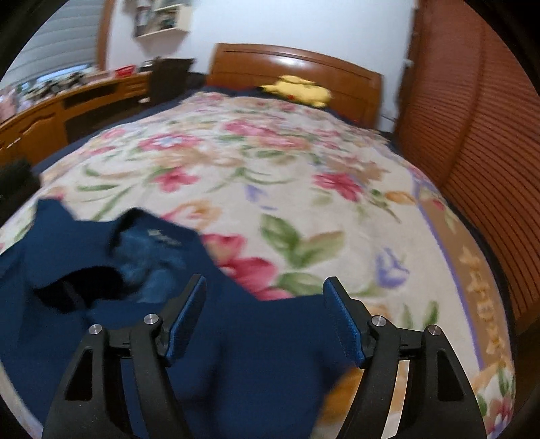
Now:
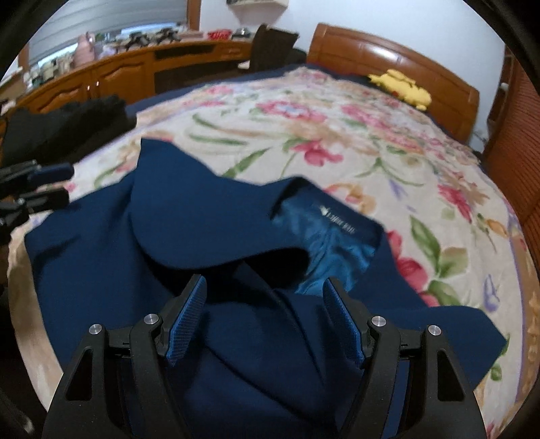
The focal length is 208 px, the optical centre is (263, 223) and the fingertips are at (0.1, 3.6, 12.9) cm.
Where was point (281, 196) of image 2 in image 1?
[117, 228]
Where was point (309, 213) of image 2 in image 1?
[142, 237]
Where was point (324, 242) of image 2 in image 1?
[150, 259]
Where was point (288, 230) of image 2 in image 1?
[123, 254]
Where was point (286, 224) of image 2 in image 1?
[122, 250]
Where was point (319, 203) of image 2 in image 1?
[154, 227]
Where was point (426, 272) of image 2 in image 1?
[274, 267]
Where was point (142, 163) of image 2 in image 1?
[36, 221]
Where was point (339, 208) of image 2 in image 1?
[167, 227]
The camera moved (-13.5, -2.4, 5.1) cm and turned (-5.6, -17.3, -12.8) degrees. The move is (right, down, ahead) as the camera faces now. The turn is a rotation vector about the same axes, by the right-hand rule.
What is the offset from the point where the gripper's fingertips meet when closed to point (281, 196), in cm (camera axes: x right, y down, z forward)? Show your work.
Same point in image 1: (117, 228)
Lens distortion: too large to triangulate
Depth by eye ~ 23.6 cm
Right of the camera = (x - centre x) * depth / focal length = (281 - 263) * 23.6 / 208 = 2.0 cm
Down from the camera = (y - centre y) * depth / focal length = (196 - 223) * 23.6 / 208 = -3.1 cm
Offset = (right, down, depth) - fingertips = (2.0, -3.1, 23.6) - (0.1, 3.6, 12.9) = (1.9, -6.7, 10.7) cm
Is that point where the fingertips would close? no
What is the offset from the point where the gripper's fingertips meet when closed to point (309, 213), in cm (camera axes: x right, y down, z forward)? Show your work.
Same point in image 1: (142, 237)
Lens distortion: too large to triangulate
Depth by eye ~ 23.4 cm
Right of the camera = (x - centre x) * depth / focal length = (309 - 263) * 23.4 / 208 = 5.2 cm
Down from the camera = (y - centre y) * depth / focal length = (213 - 223) * 23.4 / 208 = -1.1 cm
Offset = (right, down, depth) - fingertips = (5.2, -1.1, 23.4) - (0.1, 3.6, 12.9) = (5.1, -4.7, 10.5) cm
Is that point where the fingertips would close? no
